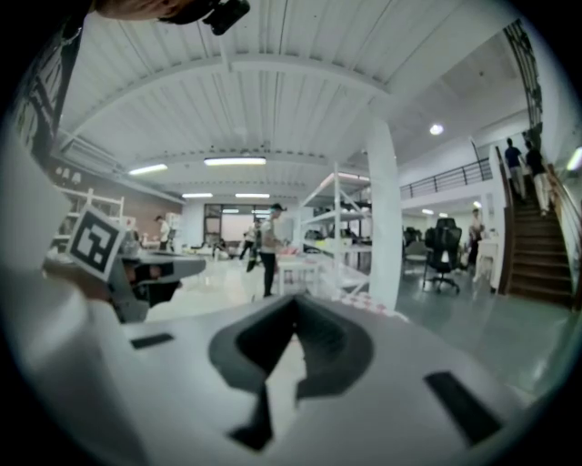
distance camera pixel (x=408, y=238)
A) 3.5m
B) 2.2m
A
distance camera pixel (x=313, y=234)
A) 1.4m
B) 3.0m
B
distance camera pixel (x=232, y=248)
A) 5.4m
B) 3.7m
A
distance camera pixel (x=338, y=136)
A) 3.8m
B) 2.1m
B
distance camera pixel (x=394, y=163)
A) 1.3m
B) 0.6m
A
